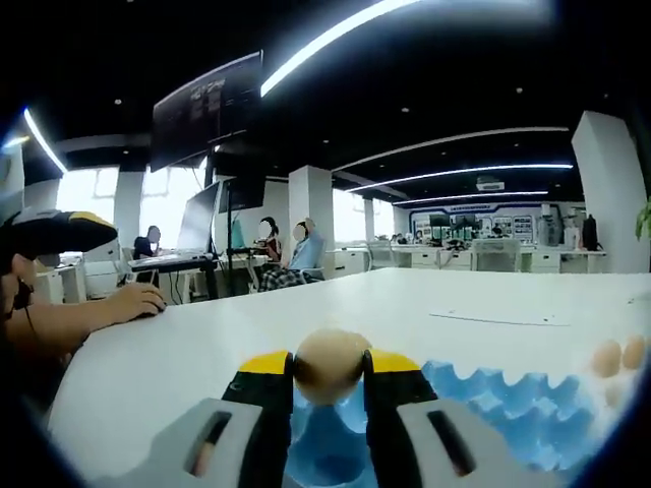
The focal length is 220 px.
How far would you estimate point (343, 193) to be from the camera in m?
5.34

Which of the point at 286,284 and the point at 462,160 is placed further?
the point at 462,160

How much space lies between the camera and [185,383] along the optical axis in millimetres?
162

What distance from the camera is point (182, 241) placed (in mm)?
719

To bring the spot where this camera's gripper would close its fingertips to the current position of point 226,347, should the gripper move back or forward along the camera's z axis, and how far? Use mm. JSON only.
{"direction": "forward", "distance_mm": 138}

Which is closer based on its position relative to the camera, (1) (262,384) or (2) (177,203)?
(1) (262,384)

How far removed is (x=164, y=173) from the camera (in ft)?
10.43

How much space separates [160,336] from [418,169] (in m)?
5.20

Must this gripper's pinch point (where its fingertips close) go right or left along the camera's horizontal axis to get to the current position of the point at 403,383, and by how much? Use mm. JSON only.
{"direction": "right", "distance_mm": 18}

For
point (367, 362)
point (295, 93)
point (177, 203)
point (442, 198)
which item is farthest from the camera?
point (442, 198)

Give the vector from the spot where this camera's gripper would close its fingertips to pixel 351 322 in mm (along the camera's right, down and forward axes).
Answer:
(29, 70, 237)

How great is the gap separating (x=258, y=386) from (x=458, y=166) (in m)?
5.20

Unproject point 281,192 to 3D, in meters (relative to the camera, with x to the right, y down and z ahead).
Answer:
(-1.152, -1.447, 4.970)

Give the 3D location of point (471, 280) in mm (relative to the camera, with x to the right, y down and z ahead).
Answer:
(475, 93, 597)

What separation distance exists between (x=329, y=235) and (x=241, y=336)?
4374mm

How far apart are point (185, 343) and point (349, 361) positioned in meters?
0.29

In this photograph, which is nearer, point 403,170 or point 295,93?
point 295,93

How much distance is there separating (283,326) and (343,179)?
17.031ft

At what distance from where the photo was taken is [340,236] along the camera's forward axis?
5.33m

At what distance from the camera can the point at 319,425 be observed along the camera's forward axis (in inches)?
3.85

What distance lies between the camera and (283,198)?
196.96 inches

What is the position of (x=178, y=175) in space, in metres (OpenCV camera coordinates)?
(-3.068, -1.573, 3.381)

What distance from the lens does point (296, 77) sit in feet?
5.75

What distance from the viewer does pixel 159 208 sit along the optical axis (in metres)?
3.20

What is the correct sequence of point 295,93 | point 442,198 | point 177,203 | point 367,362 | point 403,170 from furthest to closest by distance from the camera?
point 442,198, point 403,170, point 177,203, point 295,93, point 367,362

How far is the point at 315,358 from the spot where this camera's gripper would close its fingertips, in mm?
31

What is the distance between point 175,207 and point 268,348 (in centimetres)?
444.3
